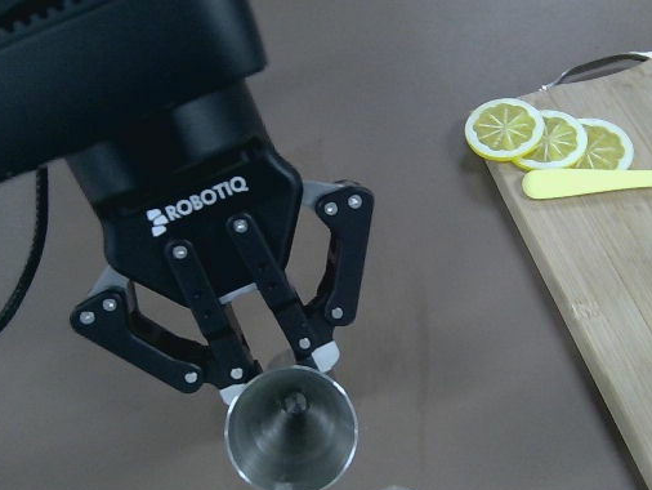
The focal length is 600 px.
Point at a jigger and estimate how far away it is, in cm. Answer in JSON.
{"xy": [290, 435], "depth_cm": 24.6}
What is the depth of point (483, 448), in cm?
37.9
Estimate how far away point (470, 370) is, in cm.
40.1
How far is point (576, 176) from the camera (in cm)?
42.5
